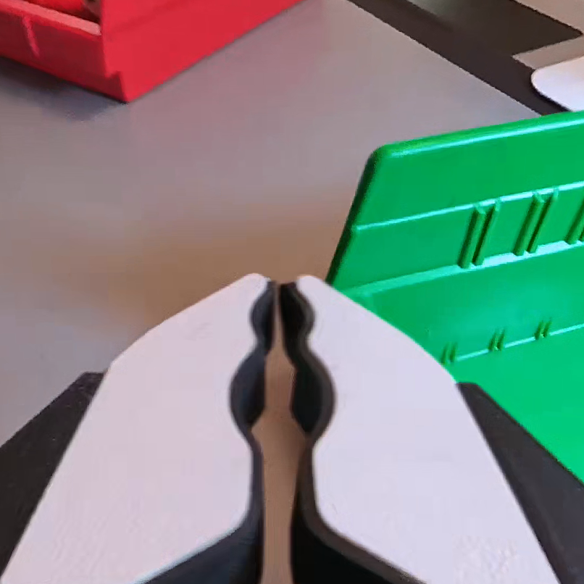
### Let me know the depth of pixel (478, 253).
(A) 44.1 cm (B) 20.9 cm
B

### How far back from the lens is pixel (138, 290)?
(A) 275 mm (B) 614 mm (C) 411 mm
A

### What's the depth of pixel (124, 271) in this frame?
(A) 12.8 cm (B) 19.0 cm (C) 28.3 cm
C

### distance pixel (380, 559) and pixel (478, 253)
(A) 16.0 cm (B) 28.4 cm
A

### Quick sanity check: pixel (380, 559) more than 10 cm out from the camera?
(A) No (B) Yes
A

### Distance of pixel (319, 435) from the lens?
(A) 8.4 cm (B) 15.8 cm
A

